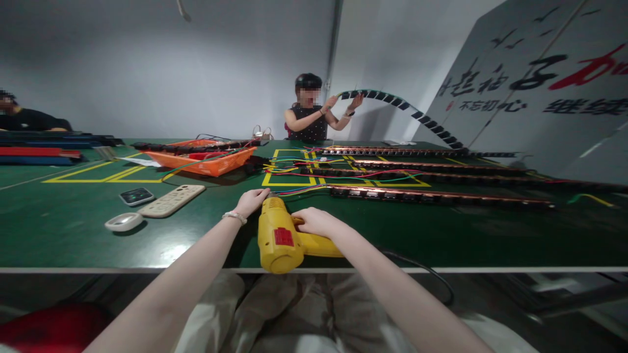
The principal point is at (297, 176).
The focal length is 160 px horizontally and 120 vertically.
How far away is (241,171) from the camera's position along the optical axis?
660mm

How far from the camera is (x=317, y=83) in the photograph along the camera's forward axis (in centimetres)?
111.6

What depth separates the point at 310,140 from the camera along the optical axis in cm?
133.3

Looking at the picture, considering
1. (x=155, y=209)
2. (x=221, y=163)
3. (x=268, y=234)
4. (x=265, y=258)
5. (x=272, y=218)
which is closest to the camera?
(x=265, y=258)

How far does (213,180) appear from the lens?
0.585 metres

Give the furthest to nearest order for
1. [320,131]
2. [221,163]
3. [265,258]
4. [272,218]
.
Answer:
[320,131], [221,163], [272,218], [265,258]

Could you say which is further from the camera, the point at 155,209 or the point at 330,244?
the point at 155,209

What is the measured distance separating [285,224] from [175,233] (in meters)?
0.241

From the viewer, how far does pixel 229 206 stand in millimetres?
436

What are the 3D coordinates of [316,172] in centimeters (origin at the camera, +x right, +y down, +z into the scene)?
(7.8, -2.2, 63.5)

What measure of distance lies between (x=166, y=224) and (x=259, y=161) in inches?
17.46

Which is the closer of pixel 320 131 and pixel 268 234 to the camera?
pixel 268 234

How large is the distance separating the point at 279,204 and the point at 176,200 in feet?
0.989

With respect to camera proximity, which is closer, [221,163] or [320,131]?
[221,163]

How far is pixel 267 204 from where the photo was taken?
0.370 metres

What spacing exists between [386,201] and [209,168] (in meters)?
0.617

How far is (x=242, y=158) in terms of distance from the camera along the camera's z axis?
2.253ft

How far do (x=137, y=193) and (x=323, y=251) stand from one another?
558 millimetres

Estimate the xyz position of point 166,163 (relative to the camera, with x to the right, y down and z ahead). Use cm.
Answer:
(-55.6, -7.5, 67.3)

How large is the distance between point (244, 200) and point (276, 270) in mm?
215

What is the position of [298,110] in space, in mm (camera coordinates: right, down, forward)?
(9, -716, 1276)

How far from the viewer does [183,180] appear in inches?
22.63

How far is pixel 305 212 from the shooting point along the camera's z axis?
336 millimetres
